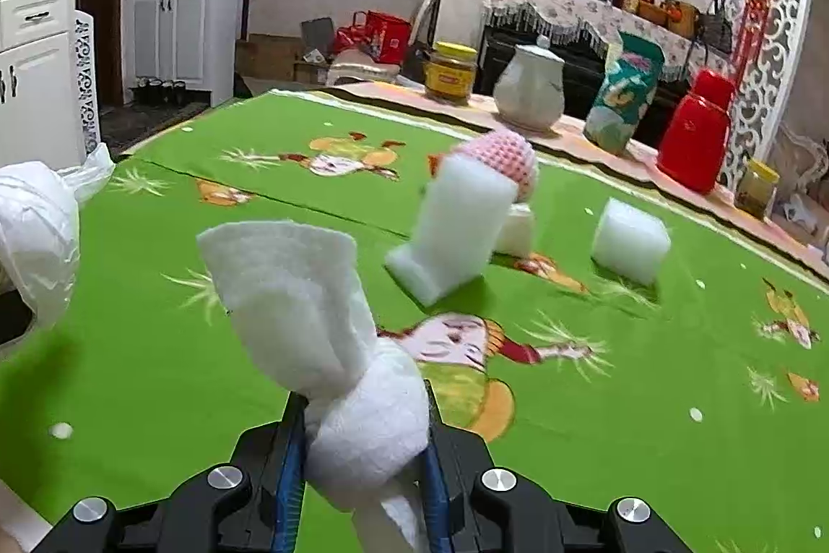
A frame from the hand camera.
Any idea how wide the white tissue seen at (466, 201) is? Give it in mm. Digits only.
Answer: 58
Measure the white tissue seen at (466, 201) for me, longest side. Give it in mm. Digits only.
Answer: 101
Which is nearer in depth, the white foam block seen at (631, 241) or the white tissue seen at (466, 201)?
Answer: white tissue
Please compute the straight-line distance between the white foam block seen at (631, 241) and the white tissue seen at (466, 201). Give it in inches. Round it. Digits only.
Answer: 7
